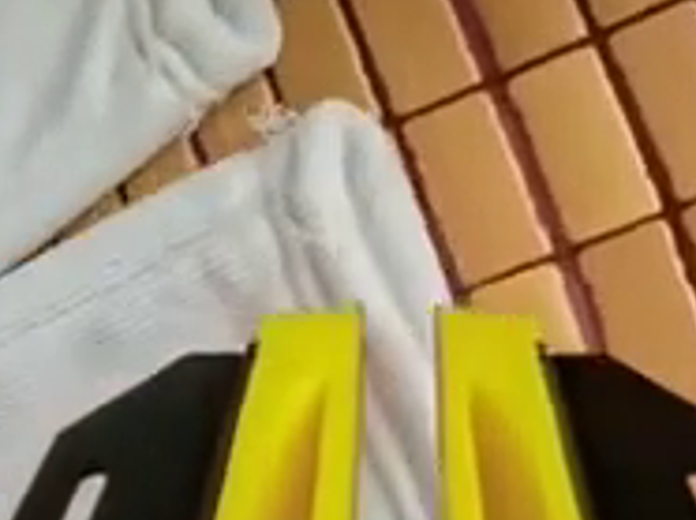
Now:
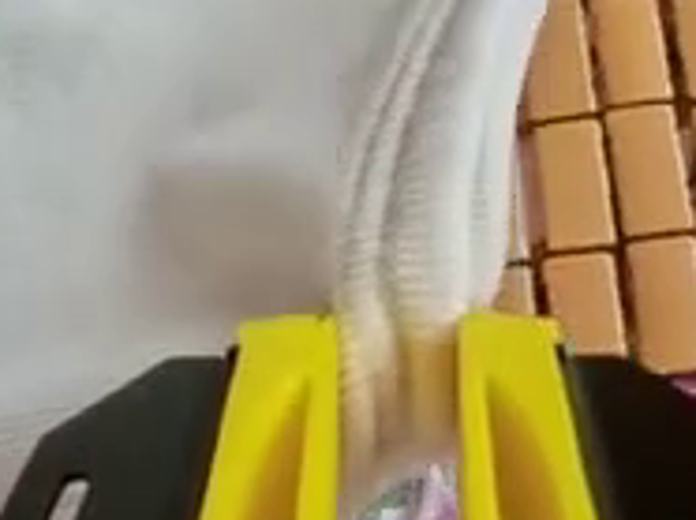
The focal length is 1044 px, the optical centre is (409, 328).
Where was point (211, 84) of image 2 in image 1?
out of view
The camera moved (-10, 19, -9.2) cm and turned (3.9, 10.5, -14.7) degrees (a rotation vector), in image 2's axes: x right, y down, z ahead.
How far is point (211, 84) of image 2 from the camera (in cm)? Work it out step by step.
In image 1: out of view, so can't triangulate
Estimated depth ~ 31.1 cm
